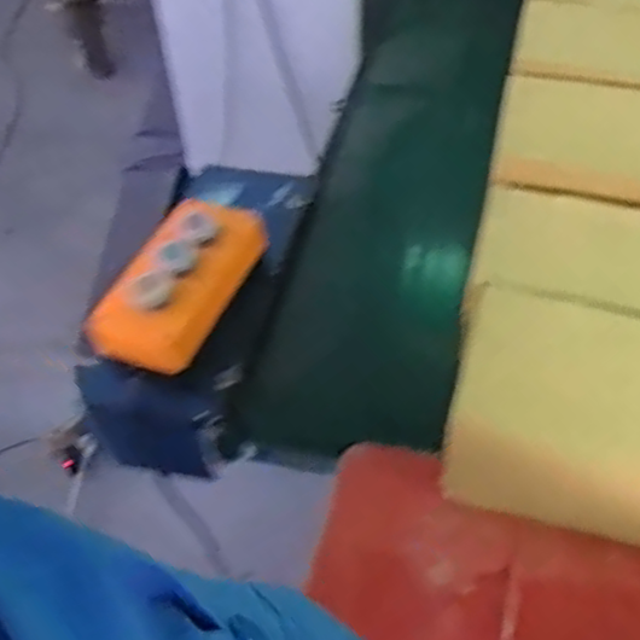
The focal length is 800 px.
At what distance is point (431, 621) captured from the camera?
1.718 ft

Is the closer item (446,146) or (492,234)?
(492,234)

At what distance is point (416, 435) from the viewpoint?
713mm

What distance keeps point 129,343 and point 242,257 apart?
0.377 ft

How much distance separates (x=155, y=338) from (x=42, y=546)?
389 mm

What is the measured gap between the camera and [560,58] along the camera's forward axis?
2.446ft

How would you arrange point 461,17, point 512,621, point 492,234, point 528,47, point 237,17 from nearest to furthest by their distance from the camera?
point 512,621 → point 492,234 → point 528,47 → point 461,17 → point 237,17

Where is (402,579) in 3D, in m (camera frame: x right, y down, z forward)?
(0.057, 0.180, 0.540)

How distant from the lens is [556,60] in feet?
2.442

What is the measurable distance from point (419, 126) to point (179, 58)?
0.599 metres

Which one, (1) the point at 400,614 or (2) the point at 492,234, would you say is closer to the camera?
(1) the point at 400,614

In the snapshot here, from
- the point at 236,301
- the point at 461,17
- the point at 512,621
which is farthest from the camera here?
the point at 461,17

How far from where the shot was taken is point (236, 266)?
2.126 feet

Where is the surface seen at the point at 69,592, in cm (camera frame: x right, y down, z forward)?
(-6.4, 7.0, 20.4)

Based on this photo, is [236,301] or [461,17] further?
[461,17]

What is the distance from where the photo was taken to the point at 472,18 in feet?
2.907

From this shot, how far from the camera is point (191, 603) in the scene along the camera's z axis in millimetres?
244

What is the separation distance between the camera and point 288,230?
0.752 metres

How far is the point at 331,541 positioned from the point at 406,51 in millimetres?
586

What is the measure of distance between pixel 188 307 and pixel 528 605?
32.4cm

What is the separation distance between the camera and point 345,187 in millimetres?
856

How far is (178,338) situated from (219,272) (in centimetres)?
7.3

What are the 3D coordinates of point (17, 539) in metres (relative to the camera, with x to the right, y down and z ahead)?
(-0.076, 0.055, 0.203)
